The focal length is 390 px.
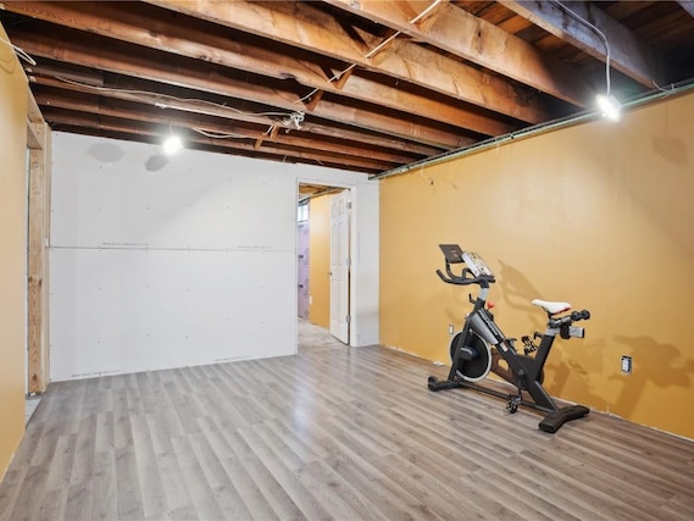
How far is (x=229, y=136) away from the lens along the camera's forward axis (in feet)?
13.0

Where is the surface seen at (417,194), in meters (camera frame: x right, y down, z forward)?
(0.89, -0.84, 4.98)

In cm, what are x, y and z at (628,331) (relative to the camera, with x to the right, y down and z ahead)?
(210, 53, 299)

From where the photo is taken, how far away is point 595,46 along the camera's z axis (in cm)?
234

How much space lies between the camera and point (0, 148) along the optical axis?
76.1 inches

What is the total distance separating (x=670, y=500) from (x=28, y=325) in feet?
15.3

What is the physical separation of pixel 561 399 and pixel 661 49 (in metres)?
2.75

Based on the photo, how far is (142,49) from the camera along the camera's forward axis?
2.54 meters

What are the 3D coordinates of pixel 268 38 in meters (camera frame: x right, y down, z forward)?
(-0.47, -1.32, 2.28)

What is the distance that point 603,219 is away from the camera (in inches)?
124

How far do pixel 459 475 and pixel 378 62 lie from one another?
253 cm

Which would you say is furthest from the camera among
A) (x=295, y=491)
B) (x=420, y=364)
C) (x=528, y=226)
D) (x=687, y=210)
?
(x=420, y=364)

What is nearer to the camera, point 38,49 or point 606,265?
point 38,49

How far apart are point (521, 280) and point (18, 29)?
4.20 m

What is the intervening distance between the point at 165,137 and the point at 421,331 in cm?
367

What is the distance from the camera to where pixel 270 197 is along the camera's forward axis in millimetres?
4891

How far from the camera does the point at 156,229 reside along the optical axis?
4196mm

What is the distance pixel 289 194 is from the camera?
5.02 metres

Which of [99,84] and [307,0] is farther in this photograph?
[99,84]

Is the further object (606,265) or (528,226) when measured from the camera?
(528,226)

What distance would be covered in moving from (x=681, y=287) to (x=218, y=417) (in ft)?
11.1

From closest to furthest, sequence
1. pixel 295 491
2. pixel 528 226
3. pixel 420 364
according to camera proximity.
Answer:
pixel 295 491 < pixel 528 226 < pixel 420 364

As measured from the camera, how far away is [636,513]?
191cm
